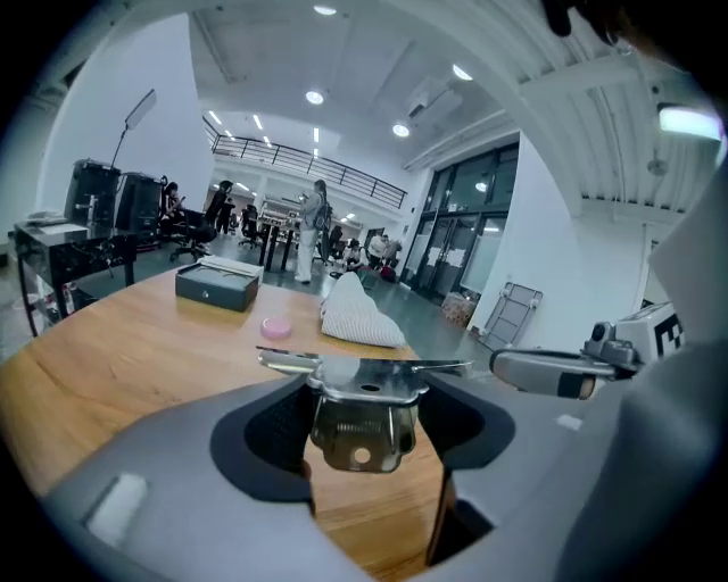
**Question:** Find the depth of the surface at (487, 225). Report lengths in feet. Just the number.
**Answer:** 10.8

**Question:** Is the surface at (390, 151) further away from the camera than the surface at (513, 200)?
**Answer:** Yes.

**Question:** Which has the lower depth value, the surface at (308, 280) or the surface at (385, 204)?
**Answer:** surface at (308, 280)

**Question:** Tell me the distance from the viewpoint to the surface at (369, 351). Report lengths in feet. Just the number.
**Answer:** 1.6

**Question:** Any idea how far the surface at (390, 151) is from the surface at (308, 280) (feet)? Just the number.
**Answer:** 19.9

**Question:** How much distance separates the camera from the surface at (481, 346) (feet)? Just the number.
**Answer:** 7.6

